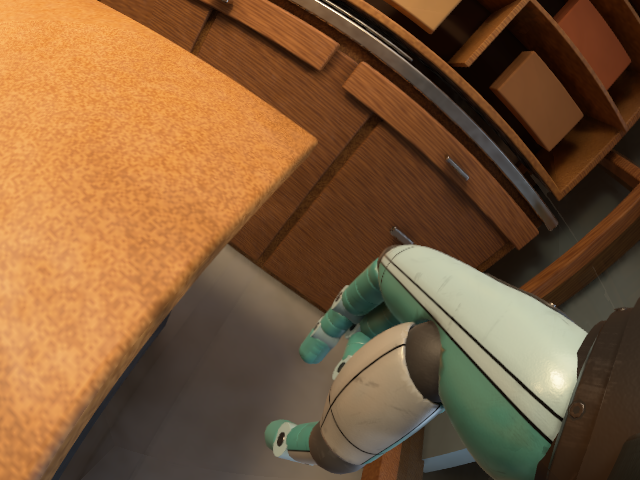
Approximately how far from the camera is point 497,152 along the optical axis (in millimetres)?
981

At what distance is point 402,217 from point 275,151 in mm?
885

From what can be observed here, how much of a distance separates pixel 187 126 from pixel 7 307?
337 millimetres

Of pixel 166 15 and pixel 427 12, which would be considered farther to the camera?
pixel 166 15

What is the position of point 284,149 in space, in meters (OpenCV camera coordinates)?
(-0.062, -0.157, 0.510)

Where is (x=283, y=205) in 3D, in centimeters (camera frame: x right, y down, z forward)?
(-16.8, -15.8, 138.3)

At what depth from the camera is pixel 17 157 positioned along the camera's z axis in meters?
0.192

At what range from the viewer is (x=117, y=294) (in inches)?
7.94

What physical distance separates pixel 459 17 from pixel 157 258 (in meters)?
1.663

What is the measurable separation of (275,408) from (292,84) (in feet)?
4.471

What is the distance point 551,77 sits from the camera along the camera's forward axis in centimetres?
84.8

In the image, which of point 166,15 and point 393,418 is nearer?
point 393,418

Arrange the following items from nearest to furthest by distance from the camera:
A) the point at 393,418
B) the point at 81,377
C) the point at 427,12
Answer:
the point at 393,418
the point at 81,377
the point at 427,12

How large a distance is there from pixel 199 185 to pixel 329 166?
94.4cm

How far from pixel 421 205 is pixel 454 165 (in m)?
0.255

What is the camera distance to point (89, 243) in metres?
0.208

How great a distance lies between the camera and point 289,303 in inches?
65.06

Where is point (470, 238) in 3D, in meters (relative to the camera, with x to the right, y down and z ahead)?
(0.660, -0.007, 1.224)

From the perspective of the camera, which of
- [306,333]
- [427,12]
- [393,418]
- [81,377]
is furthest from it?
[306,333]

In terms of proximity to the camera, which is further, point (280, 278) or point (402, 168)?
point (280, 278)

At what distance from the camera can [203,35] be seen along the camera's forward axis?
41.14 inches

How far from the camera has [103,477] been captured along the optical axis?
2.020 feet

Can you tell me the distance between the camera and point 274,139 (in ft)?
1.684
